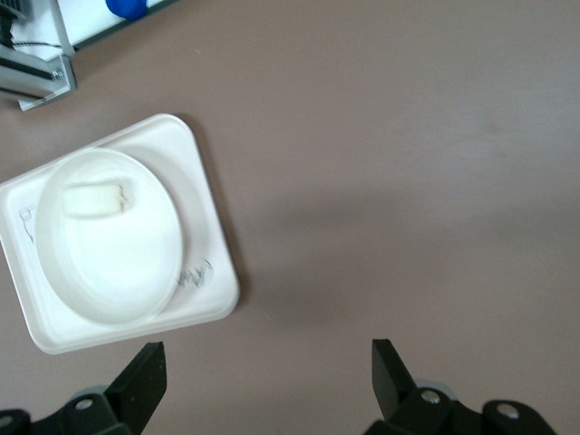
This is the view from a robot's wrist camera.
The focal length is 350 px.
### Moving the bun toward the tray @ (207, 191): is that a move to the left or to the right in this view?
right

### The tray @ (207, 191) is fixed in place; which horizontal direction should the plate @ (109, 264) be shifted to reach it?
right

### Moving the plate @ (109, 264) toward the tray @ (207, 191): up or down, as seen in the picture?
up

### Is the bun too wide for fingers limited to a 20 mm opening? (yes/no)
yes

